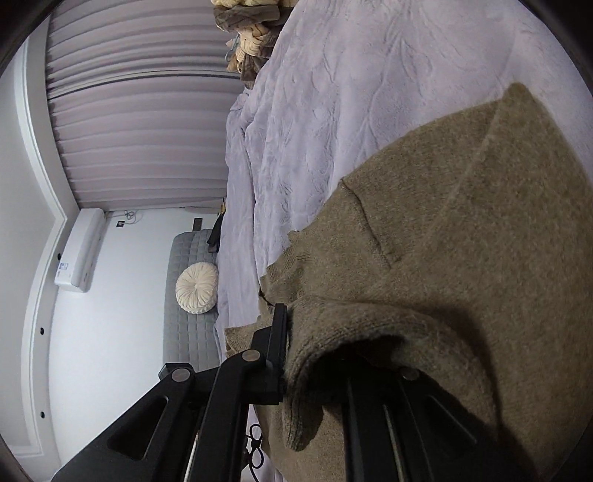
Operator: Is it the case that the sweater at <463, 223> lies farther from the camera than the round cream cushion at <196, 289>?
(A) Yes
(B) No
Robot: B
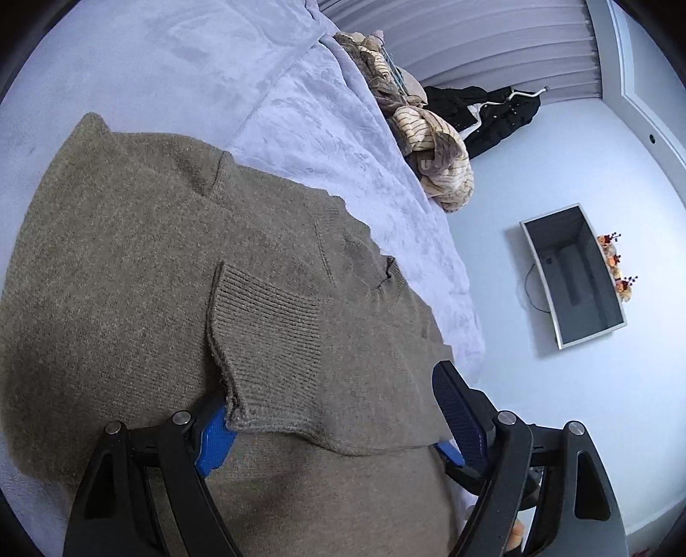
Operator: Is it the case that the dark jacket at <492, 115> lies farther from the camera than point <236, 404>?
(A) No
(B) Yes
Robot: B
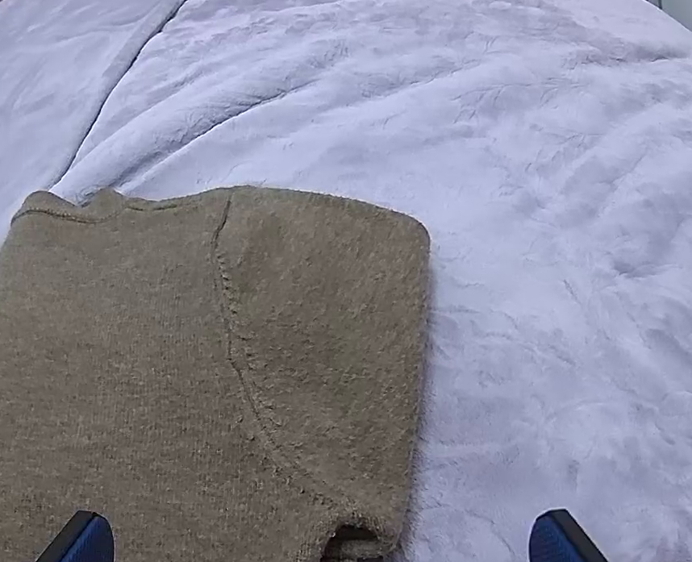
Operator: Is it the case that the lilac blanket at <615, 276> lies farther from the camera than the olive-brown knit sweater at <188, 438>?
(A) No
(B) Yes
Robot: B
